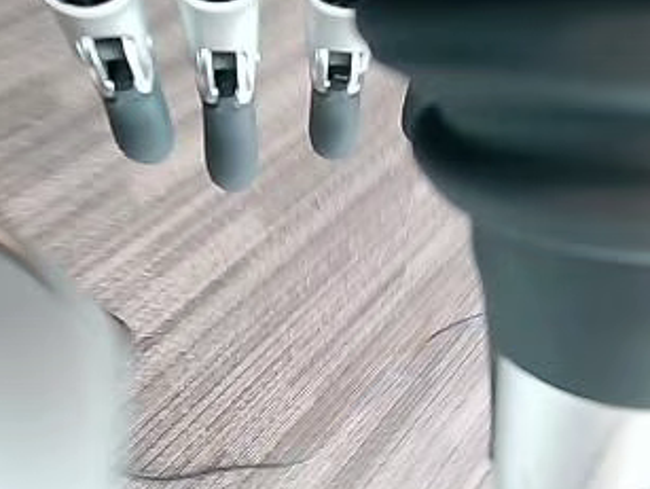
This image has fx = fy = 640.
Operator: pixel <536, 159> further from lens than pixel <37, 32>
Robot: No
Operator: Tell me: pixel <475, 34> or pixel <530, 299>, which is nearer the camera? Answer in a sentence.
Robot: It's pixel <475, 34>.
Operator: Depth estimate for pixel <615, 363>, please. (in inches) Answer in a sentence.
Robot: It's roughly 4.8 inches from the lens.
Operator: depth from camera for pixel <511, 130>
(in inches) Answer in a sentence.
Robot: The depth is 4.1 inches.
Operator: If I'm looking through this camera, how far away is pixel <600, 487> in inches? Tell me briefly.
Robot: Roughly 5.6 inches from the viewpoint.
